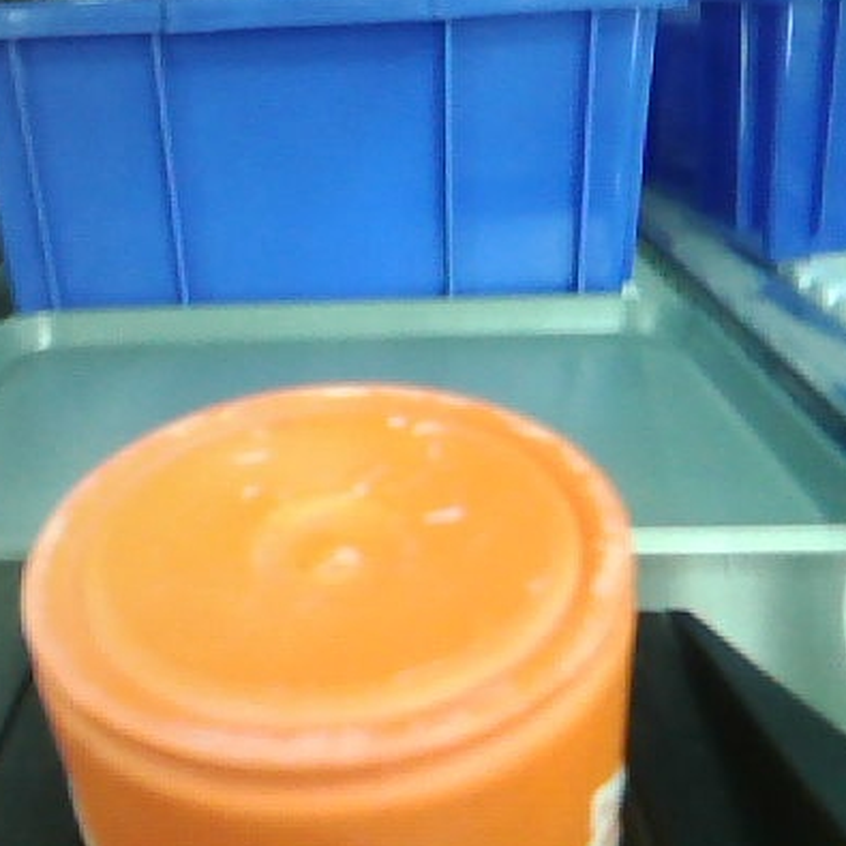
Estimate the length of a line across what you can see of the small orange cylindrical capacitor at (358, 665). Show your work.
Real size ≈ 4.3 cm
Edge pixels: (35, 665), (630, 665)
Size in the image = 630 - 35 = 595 px
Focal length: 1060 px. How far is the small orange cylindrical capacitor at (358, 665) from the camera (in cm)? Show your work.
Distance from the camera = focal length · real size / size in the image = 1060 · 4.3 / 595 = 7.7 cm
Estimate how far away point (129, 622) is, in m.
0.08
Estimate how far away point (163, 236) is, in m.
0.55
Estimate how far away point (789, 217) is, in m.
0.66
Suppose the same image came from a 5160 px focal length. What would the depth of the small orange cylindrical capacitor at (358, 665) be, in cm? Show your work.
Distance from the camera = focal length · real size / size in the image = 5160 · 4.3 / 595 = 37.3 cm
